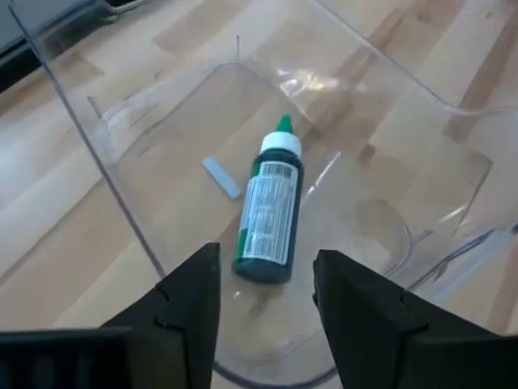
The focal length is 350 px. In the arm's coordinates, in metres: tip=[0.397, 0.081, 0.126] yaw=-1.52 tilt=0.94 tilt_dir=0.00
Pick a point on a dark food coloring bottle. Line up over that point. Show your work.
Dark food coloring bottle: pixel (269, 206)
Going straight down, the gripper lands at: (245, 340)
Gap right in the image: about 0.013 m
Gap up in the image: about 0.069 m
Image right, in the arm's axes = (cos(yaw), sin(yaw)) = (cos(-1.52), sin(-1.52)) = (0.051, -0.999)
Image up, in the arm's axes = (-sin(yaw), cos(yaw)) = (0.999, 0.051)
Move = gap right * image right + gap up * image up = 0.013 * (0.051, -0.999) + 0.069 * (0.999, 0.051) = (0.070, -0.009) m
Goal = tip + move = (0.397, 0.081) + (0.070, -0.009) = (0.467, 0.072) m
Distance to move = sqrt(0.070^2 + (-0.009)^2) = 0.071 m
Lined up to begin with (within 0.02 m)? 0.071 >= 0.02, so no
